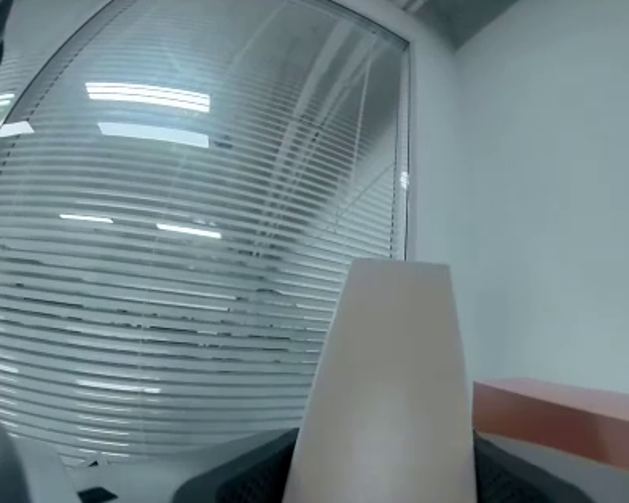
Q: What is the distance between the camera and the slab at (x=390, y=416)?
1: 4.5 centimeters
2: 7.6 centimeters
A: 2
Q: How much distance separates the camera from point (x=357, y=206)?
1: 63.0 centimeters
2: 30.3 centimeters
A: 1
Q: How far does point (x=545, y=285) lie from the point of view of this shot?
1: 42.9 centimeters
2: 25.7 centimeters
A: 1
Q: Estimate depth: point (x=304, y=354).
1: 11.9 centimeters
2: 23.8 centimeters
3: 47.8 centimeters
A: 3
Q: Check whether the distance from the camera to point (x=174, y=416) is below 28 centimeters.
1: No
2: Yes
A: 1
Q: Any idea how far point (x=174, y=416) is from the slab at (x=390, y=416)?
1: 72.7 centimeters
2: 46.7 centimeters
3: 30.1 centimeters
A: 2
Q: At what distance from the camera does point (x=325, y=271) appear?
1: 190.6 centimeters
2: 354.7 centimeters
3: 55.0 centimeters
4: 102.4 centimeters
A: 3
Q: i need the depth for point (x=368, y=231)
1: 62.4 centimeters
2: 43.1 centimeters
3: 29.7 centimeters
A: 1
